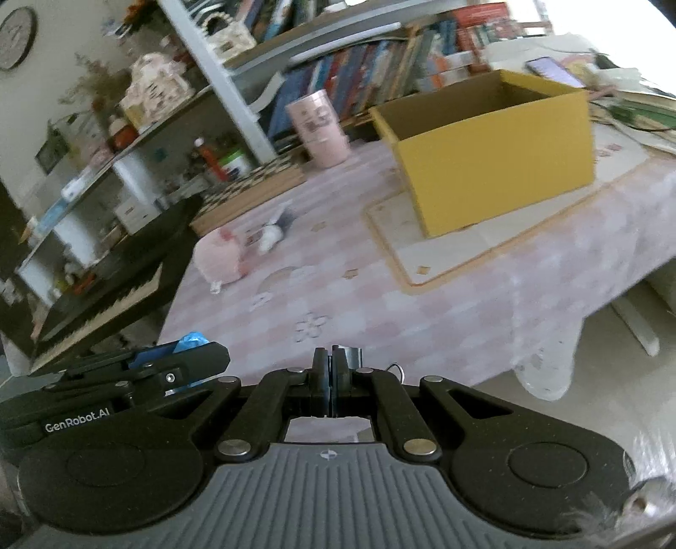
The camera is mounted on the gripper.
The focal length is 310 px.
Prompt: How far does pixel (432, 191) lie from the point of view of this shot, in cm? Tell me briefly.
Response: The range from the camera to pixel (432, 191) is 29.8 cm.

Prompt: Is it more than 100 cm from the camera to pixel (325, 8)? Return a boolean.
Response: false

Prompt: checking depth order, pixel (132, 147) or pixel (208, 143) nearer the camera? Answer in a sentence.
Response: Comparing how far pixel (132, 147) and pixel (208, 143) are from the camera, the nearer is pixel (132, 147).

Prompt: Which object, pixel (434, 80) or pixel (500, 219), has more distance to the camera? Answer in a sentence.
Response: Ranking pixel (434, 80) and pixel (500, 219) by depth, the farther comes out as pixel (434, 80).

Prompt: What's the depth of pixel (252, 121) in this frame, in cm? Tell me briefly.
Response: The scene depth at pixel (252, 121) is 69.5 cm.

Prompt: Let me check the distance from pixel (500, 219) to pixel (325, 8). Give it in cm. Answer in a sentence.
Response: The segment joining pixel (500, 219) and pixel (325, 8) has a length of 68.6 cm.

